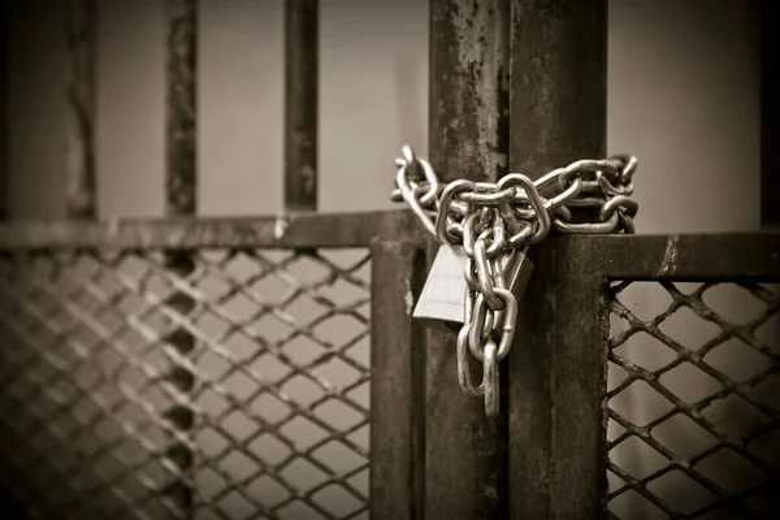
how far the surface at column 381, row 267 from the padlock at column 455, row 286
Around 108 mm.
Tell me: the chain at column 508, row 237 or the surface at column 653, row 129, which is nearer the camera?
The chain at column 508, row 237.
If I drew a straight line from the chain at column 508, row 237 to the surface at column 653, row 129, how long would it be?
Around 247 mm.
Give me the range from the camera to the padlock.
Around 627 mm.
Find the depth of the surface at column 511, row 408.
Around 681 mm.
The surface at column 511, row 408 to the surface at column 564, row 69, how far?
Around 219 mm.
Please report the distance between the lens and the surface at column 381, row 267.
Around 725 mm.
How far away from the viewer does the surface at column 564, row 69 sit?
Around 672 mm.
